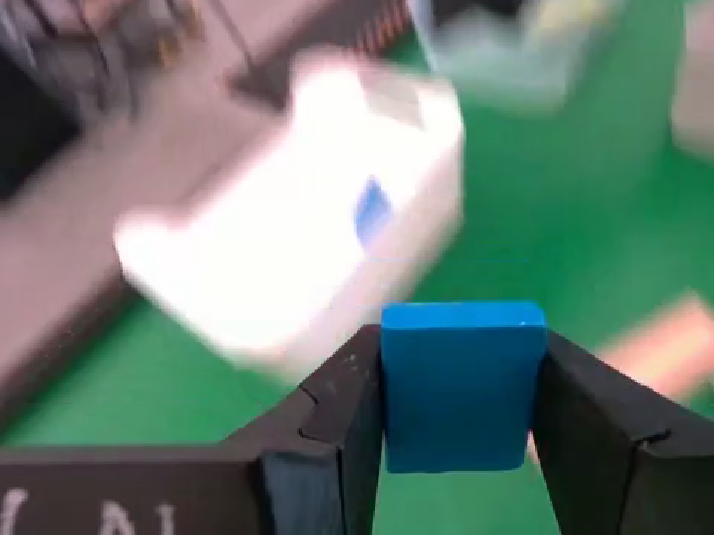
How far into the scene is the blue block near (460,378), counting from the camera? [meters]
About 0.087 m.
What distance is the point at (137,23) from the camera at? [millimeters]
About 2637 mm.
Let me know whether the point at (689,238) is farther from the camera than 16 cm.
Yes.
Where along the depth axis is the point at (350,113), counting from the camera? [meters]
About 0.359 m.
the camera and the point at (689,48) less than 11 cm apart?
No.
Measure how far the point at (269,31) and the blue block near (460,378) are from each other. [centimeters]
About 242.0 cm.
